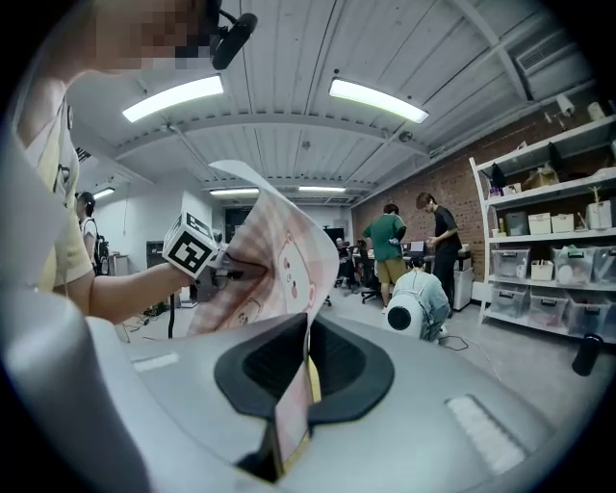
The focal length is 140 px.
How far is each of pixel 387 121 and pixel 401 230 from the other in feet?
5.579

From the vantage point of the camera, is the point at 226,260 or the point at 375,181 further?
the point at 375,181

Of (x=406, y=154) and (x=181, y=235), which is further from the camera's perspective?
(x=406, y=154)

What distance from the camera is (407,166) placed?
2719mm

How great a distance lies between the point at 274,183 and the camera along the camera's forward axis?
11.661 ft

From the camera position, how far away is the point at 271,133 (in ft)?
6.492

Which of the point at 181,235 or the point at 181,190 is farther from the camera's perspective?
the point at 181,190

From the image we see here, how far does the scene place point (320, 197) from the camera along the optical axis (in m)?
4.999

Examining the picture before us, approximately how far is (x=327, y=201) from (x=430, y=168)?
10.971 ft

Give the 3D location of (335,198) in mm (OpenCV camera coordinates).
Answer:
(887, -1549, 5033)

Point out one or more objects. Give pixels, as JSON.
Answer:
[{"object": "tablecloth", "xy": [280, 255]}]

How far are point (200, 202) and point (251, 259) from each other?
4214mm

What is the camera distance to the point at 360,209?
501.4 cm

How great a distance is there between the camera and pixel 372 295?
2467mm

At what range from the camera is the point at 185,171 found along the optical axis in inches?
96.37

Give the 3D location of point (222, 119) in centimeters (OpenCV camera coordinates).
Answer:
(-118.4, -164.9, 142.6)

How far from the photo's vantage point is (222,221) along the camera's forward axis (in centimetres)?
473.7

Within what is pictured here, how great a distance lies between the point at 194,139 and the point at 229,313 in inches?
116.08
